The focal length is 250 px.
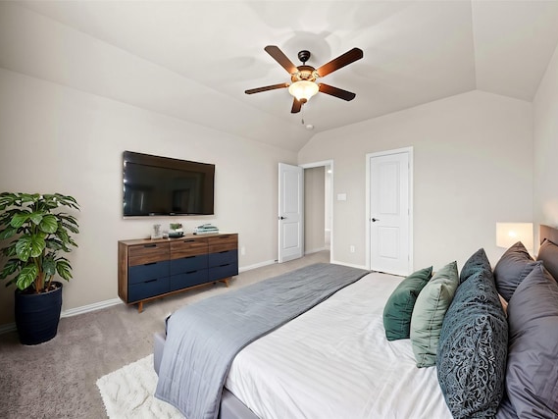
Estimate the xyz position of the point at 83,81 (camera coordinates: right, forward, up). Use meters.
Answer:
(-2.16, 2.72, 1.41)

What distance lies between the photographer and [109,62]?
2.62 m

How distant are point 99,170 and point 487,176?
5.04m

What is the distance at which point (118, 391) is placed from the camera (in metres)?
1.63

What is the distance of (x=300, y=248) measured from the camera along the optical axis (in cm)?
583

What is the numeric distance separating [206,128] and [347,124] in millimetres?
2607

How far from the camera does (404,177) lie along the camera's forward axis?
13.8 feet

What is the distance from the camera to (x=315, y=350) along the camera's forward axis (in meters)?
1.19

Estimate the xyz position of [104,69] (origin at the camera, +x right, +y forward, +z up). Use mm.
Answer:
(-1892, 2668, 1515)

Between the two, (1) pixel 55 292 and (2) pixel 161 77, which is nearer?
(1) pixel 55 292

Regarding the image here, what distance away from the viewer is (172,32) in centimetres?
228

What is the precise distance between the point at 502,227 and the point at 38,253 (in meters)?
4.43

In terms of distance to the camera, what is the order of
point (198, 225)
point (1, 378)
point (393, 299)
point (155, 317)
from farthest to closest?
point (198, 225)
point (155, 317)
point (1, 378)
point (393, 299)

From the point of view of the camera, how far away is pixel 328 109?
13.5 ft

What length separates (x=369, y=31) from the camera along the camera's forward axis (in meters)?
2.28

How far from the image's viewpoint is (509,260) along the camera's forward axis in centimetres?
163

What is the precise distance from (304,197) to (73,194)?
4.58 meters

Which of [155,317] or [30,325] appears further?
[155,317]

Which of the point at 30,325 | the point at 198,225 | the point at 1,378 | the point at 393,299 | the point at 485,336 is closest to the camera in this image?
the point at 485,336

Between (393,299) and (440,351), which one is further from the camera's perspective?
(393,299)

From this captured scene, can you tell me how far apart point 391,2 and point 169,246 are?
3.27 meters

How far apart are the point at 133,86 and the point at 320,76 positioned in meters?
2.23

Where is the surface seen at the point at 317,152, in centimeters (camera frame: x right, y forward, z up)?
(81, 540, 122)
